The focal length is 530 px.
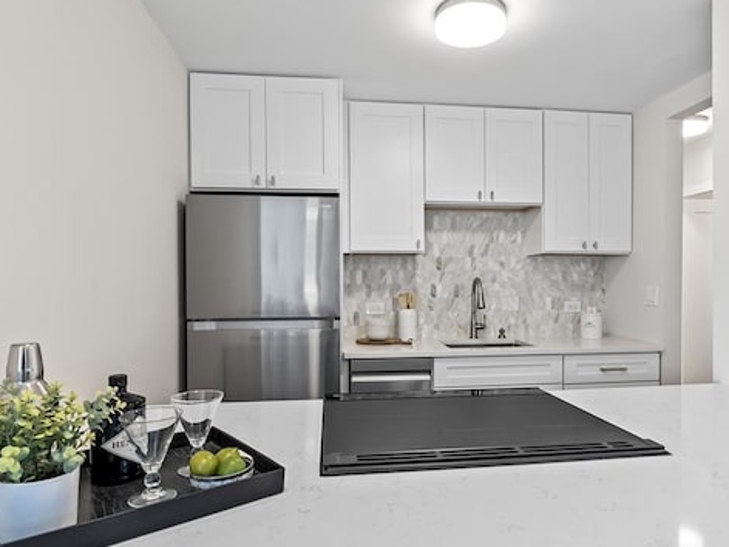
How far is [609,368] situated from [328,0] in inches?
95.0

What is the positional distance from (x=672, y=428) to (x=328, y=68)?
231 cm

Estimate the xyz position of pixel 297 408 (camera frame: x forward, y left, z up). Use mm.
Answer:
(1573, 194, -400)

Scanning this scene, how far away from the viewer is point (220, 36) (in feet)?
8.04

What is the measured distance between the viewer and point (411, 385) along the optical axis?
2885 mm

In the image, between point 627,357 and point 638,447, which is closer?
point 638,447

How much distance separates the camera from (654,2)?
2.00 m

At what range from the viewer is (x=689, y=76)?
2.71 metres

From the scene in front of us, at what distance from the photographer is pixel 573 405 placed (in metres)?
1.49

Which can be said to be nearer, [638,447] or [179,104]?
[638,447]

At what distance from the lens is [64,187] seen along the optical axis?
5.11ft

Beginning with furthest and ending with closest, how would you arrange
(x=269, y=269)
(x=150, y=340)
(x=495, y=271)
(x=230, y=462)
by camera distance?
1. (x=495, y=271)
2. (x=269, y=269)
3. (x=150, y=340)
4. (x=230, y=462)

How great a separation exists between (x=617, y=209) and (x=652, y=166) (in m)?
0.34

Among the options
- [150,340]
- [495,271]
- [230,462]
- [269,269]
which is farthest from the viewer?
[495,271]

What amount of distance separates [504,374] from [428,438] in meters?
1.85

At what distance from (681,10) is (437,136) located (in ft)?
4.77

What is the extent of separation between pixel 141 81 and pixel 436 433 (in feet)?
5.85

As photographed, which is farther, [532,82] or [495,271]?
[495,271]

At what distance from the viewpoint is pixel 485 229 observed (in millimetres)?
3601

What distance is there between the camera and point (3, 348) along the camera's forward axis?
1276 millimetres

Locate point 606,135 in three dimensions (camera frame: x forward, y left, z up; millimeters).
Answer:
(3319, -1568, 894)

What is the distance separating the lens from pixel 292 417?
57.7 inches

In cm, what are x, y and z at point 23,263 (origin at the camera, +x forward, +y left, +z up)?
(137, 82, 2)
